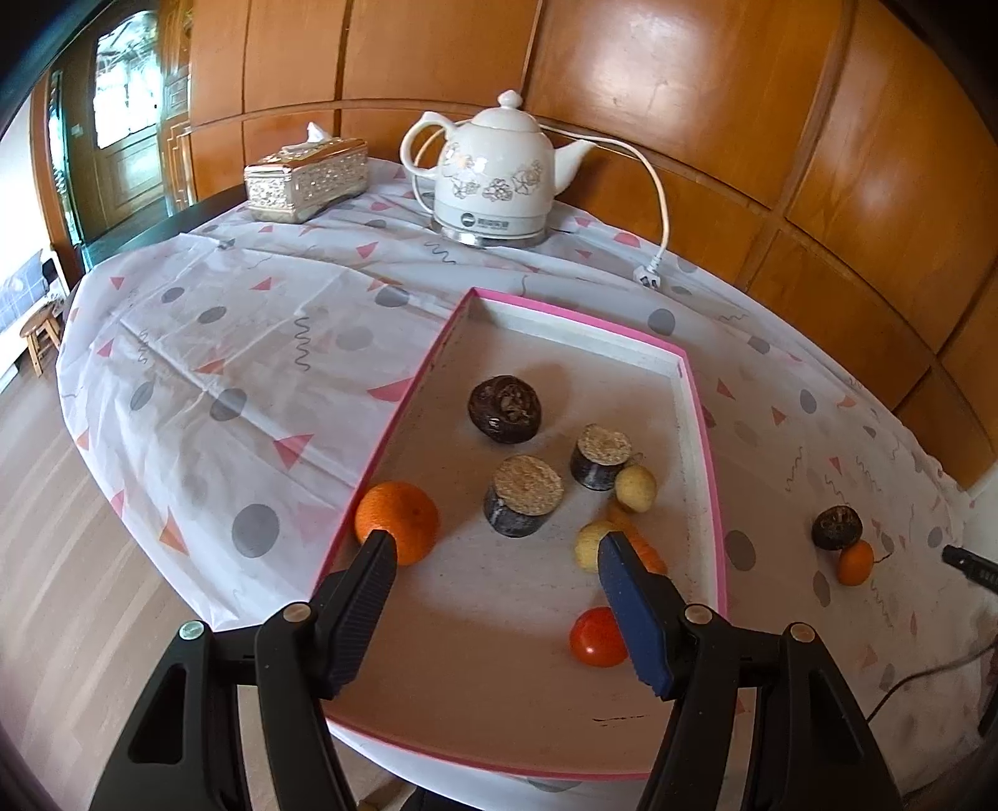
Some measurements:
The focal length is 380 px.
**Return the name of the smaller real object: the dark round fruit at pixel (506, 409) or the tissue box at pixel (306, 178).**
The dark round fruit.

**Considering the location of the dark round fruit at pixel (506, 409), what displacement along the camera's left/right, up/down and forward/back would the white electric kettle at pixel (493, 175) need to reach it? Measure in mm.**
Right by 8 millimetres, down by 263 millimetres, back by 130 millimetres.

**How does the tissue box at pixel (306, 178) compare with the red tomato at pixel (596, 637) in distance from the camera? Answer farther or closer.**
Farther.

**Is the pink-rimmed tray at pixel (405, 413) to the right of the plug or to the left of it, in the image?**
Left.

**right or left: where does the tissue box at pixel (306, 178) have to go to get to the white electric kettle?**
Right.

